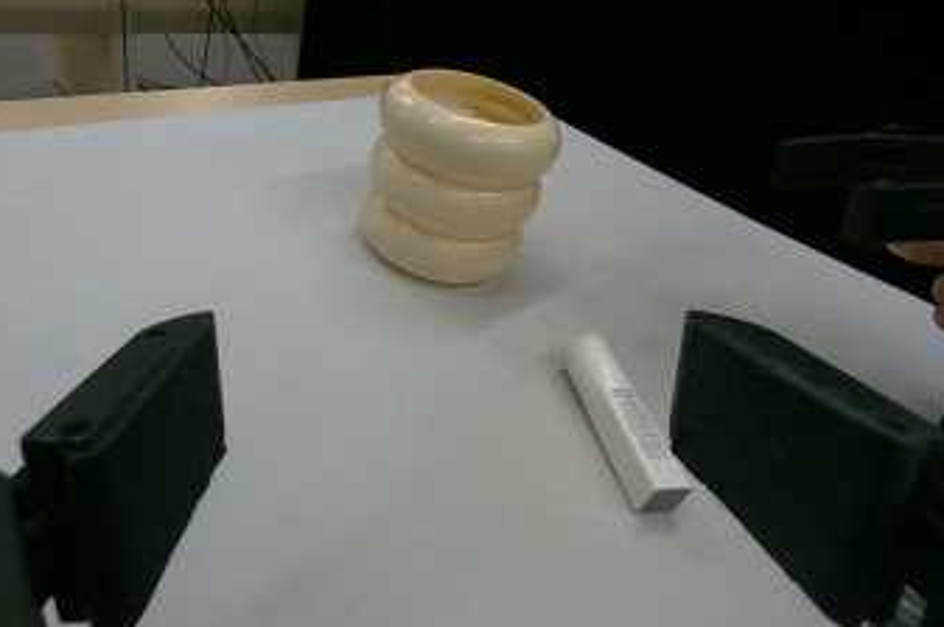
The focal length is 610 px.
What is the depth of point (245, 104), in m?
0.570
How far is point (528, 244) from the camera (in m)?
0.430
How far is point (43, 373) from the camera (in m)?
0.249
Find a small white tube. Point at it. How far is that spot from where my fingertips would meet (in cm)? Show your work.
Where the fingertips would meet: pixel (452, 342), depth ≈ 11.4 cm
Small white tube: pixel (651, 471), depth ≈ 25.1 cm
Ahead = object depth − fingertip depth = 25.1 − 11.4 = 13.7 cm
Right of the fingertips ≈ 9.4 cm
Down from the fingertips ≈ 6.2 cm
Straight-line distance = √(ahead² + right² + down²) = √(13.7² + 9.4² + 6.2²) = 17.7 cm
